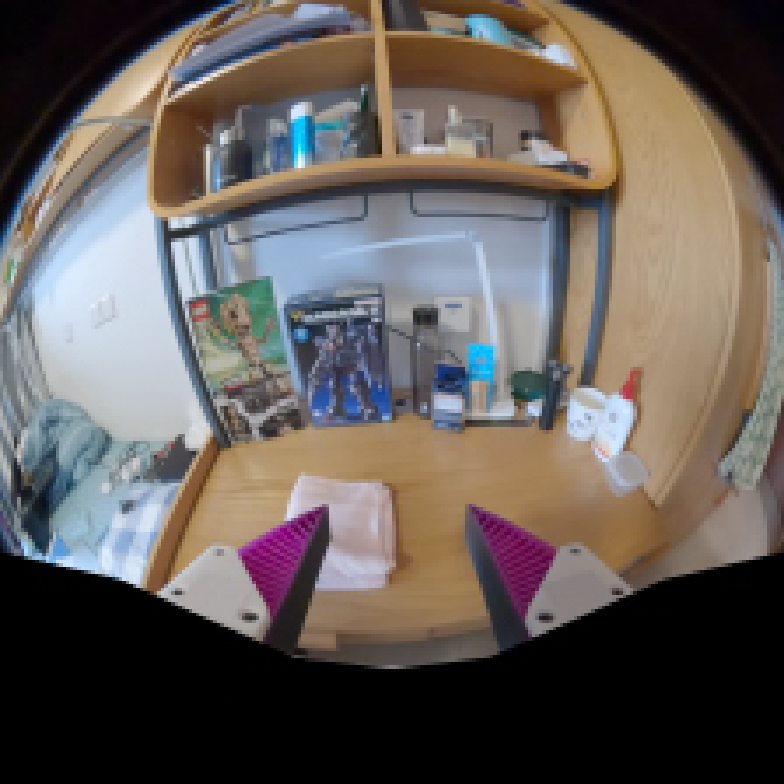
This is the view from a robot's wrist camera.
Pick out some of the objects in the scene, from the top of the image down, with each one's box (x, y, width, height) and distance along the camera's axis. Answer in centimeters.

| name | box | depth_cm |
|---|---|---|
| clear plastic container | [315, 119, 28, 45] | 34.3 |
| white desk lamp | [322, 231, 192, 189] | 70.6 |
| LEGO box | [189, 280, 115, 164] | 58.0 |
| blue robot model box | [284, 284, 108, 143] | 60.0 |
| dark water bottle | [410, 304, 31, 116] | 65.1 |
| small blue box | [466, 343, 31, 70] | 62.7 |
| small blue box | [430, 364, 36, 66] | 64.5 |
| white bottle with red cap | [592, 371, 48, 91] | 48.4 |
| white cup | [567, 388, 39, 53] | 57.6 |
| clear plastic container | [606, 452, 42, 45] | 44.5 |
| pink folded towel | [287, 476, 109, 116] | 46.8 |

